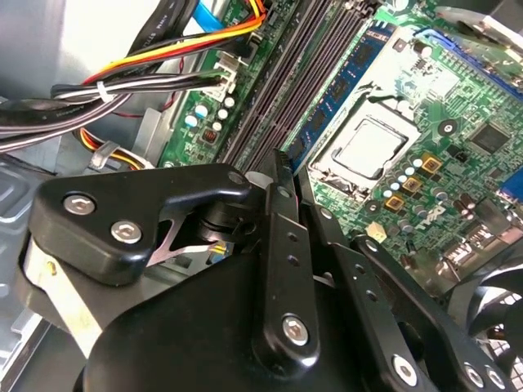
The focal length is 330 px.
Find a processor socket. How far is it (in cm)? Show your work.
Pixel: (372, 147)
Endpoints: (333, 185), (397, 112)
Apparent size = √((397 − 333)² + (185 − 112)²) = 97 px
True size ≈ 6.4 cm
Depth = focal length × true size / apparent size = 330 × 6.4 / 97 = 21.8 cm
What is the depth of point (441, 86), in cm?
19.3
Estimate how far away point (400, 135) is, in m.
0.209
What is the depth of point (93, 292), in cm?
6.8
